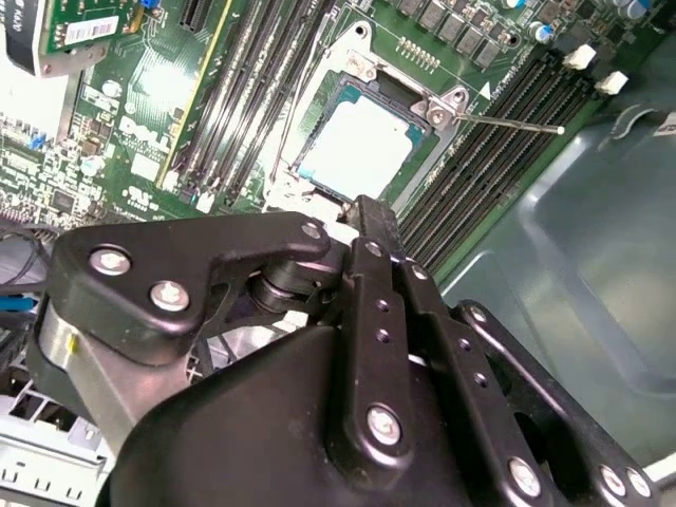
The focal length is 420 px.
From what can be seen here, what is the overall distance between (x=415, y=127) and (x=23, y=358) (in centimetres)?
27.2

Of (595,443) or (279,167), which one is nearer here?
(595,443)

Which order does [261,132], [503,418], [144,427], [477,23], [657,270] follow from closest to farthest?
[144,427] < [503,418] < [657,270] < [477,23] < [261,132]

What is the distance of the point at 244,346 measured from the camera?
1.054 ft

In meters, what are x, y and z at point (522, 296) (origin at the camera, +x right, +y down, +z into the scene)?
(0.089, 0.022, 0.201)

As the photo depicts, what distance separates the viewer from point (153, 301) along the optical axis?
7.0 cm

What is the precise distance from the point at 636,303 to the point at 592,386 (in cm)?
3.4

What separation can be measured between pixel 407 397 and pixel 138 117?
20.5 centimetres

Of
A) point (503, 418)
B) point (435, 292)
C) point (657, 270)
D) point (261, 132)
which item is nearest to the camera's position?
point (503, 418)

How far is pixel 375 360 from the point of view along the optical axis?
77 millimetres

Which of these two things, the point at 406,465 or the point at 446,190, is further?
the point at 446,190

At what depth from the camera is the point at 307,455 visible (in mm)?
62

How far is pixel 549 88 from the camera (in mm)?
199

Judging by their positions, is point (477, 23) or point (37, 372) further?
point (477, 23)

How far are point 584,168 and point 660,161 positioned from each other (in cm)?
3.9

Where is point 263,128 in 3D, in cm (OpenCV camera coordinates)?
(-3.7, -6.2, 21.4)

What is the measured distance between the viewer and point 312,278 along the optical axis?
0.11m

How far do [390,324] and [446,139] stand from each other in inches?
5.94

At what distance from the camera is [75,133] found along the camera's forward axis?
0.22 meters

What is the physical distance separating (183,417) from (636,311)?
156 mm

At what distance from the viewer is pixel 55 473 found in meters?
0.25

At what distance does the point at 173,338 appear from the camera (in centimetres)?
6.9

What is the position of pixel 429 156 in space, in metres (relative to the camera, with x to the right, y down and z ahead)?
(0.049, -0.049, 0.220)
